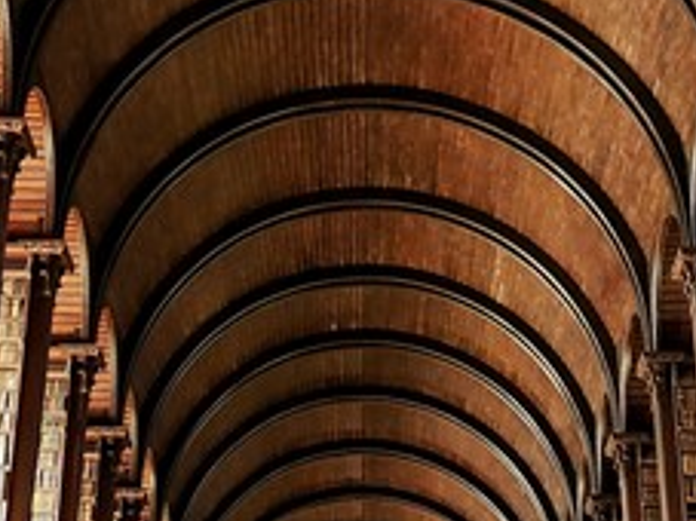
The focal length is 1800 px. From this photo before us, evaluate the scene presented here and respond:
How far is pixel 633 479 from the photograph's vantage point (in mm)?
22813

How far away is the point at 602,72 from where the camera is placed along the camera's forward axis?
63.2 ft

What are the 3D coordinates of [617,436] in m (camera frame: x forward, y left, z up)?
(23.19, -3.44, -2.24)

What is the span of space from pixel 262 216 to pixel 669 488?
7477 millimetres

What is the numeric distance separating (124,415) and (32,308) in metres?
5.80

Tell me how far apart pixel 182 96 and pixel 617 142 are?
5.15 m

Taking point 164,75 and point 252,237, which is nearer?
point 164,75

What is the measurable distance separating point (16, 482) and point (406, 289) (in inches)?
493

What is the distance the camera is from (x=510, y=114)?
72.9ft

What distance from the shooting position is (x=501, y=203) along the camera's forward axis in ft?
79.9

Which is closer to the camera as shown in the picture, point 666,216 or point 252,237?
point 666,216

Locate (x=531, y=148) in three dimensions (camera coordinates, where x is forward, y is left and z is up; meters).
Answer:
(21.97, -2.25, 1.37)

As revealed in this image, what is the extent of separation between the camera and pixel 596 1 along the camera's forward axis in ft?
62.0

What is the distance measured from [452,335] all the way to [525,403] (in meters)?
1.61

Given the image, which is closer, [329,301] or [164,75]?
[164,75]

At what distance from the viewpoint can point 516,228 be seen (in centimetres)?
2468

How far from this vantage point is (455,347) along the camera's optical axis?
2944cm

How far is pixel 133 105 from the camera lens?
2058 cm

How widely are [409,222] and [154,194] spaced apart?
539cm

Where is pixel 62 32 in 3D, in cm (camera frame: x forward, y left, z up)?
(1801, 287, 230)

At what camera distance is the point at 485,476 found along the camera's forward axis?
33463 mm
